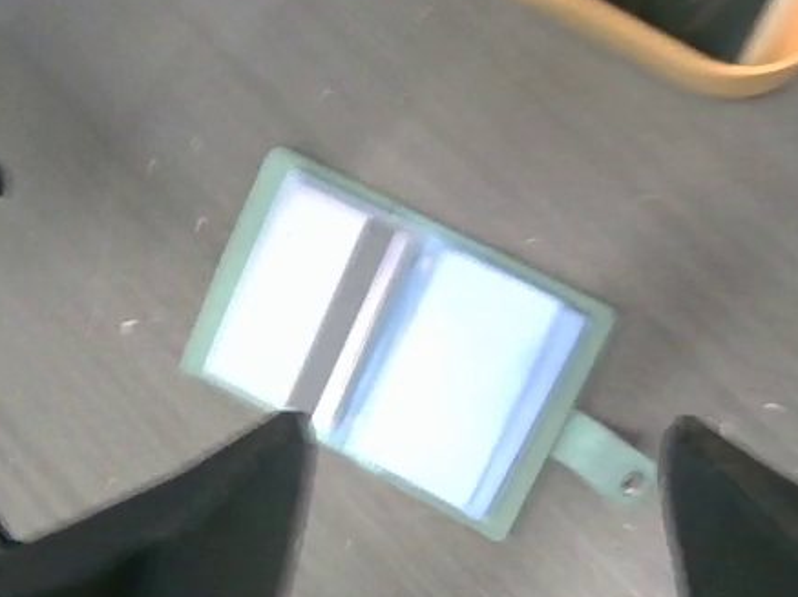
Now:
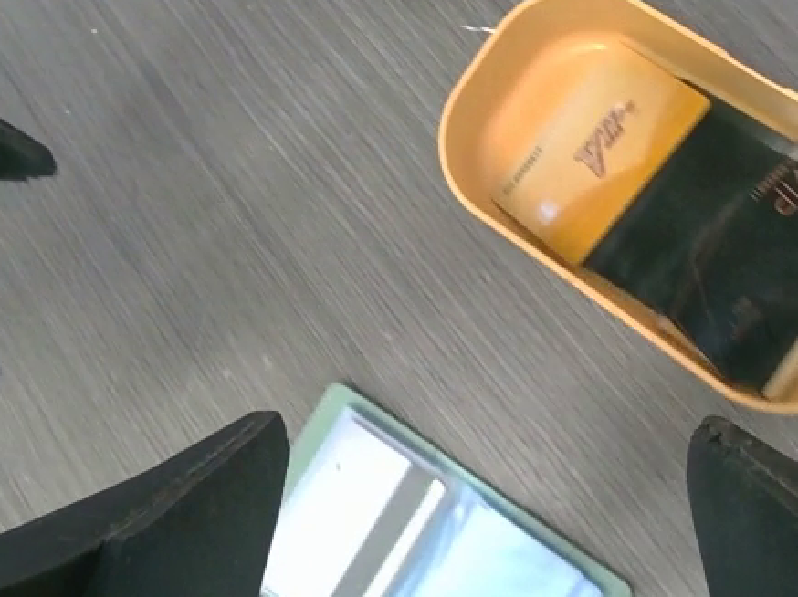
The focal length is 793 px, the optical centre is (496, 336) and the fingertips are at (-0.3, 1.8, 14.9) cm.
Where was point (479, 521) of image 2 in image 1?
[448, 269]
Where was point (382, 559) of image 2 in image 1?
[348, 328]
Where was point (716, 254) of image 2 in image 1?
out of view
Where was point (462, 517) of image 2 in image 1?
[429, 268]
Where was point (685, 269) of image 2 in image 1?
out of view
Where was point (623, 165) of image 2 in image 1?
out of view
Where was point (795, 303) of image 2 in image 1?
out of view
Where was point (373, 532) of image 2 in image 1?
[335, 301]
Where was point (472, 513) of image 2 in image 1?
[439, 263]
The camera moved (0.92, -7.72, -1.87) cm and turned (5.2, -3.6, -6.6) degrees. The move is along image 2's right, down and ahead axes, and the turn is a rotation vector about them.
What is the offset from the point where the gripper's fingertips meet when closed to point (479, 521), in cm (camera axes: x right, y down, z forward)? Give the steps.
In image 1: (448, 269)
Lens distortion: small
Without the rotation = (448, 269) rotated by (-5.2, 3.6, 6.6) degrees = (502, 339)
Disparity in y = 339 - 521 = -182 px
Pixels from centre = 339 - 336 = 3 px
Depth = (focal length · move down - pixels from centre · move ahead) / disparity = (793 · (-7.72) - 3 · (-1.87)) / (-182) = (-6121.96 - (-5.61)) / (-182) = -6116.35 / (-182) = 33.6 cm
Right of the camera = (x - centre x) · depth / focal length = (479 - 496) · 33.6 / 793 = -0.7 cm
Down from the camera = (y - centre y) · depth / focal length = (521 - 336) · 33.6 / 793 = 7.8 cm
From the fingertips = (right, down, depth) - fingertips = (-0.7, 7.8, 33.6) - (-0.3, 1.8, 14.9) = (-0.4, 6.0, 18.7) cm
Between the fingers? no
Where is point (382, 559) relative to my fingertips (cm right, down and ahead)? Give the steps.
In image 1: (348, 328)
Lens distortion: small
Without the rotation = (348, 328) rotated by (-5.2, 3.6, 6.6) degrees = (396, 386)
Disparity in y = 386 - 559 = -173 px
Pixels from centre = 386 - 336 = 50 px
Depth = (focal length · move down - pixels from centre · move ahead) / disparity = (793 · (-7.72) - 50 · (-1.87)) / (-173) = (-6121.96 - (-93.5)) / (-173) = -6028.46 / (-173) = 34.8 cm
Right of the camera = (x - centre x) · depth / focal length = (382 - 496) · 34.8 / 793 = -5.0 cm
Down from the camera = (y - centre y) · depth / focal length = (559 - 336) · 34.8 / 793 = 9.8 cm
From the fingertips = (right, down, depth) - fingertips = (-5.0, 9.8, 34.8) - (-0.3, 1.8, 14.9) = (-4.7, 8.0, 19.9) cm
Between the fingers? no
